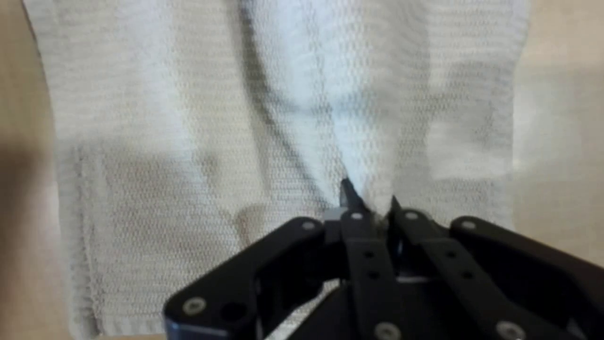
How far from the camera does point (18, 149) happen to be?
0.646 feet

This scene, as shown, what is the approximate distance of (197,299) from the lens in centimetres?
8.7

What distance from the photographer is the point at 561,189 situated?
207mm

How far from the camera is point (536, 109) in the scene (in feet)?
0.671

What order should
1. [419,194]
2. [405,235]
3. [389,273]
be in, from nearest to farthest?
[389,273] < [405,235] < [419,194]

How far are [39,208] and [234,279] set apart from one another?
17.1cm

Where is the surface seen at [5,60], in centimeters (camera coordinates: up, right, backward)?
(6.2, -16.6, -19.3)

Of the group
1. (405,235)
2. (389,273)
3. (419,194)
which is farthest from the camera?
(419,194)

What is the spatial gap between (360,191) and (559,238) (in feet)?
0.492

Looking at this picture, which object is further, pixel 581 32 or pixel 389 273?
pixel 581 32

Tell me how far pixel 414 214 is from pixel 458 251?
32 millimetres

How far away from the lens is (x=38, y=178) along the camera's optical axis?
0.199 meters

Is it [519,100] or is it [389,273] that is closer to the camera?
[389,273]

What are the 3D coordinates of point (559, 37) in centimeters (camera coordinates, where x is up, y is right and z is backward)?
(7.9, 15.0, -20.4)

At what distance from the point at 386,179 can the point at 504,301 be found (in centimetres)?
6.8

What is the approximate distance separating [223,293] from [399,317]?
1.73 inches

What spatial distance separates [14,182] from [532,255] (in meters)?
0.253

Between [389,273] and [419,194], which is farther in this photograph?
[419,194]

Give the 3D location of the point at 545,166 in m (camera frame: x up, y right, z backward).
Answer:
(0.003, 0.144, -0.206)

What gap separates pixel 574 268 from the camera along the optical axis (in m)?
0.098

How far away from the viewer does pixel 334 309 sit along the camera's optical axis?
0.086 metres

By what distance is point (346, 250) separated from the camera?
10.0cm

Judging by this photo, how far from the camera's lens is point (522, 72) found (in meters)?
0.204
